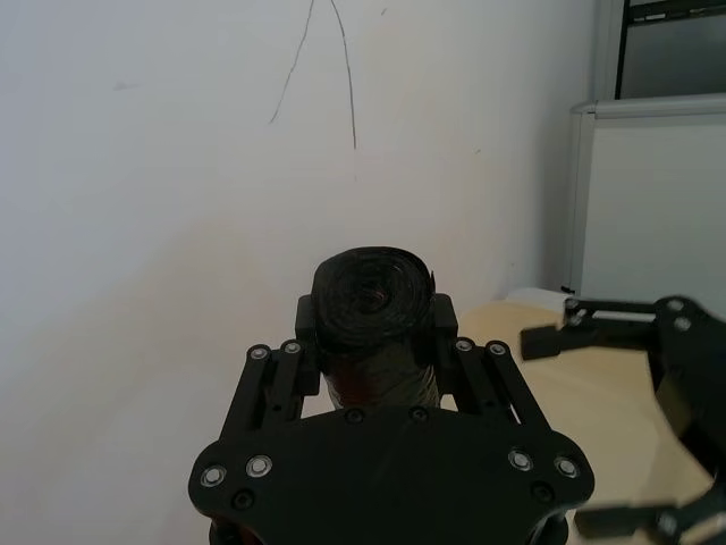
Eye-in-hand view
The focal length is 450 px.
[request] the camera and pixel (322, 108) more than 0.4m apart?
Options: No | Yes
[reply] No
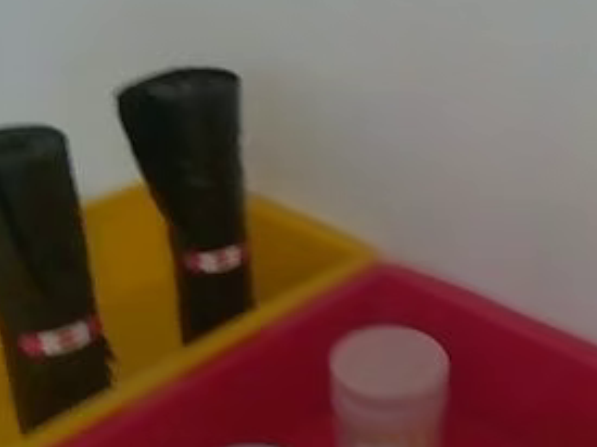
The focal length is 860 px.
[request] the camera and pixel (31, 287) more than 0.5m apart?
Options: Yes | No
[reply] No
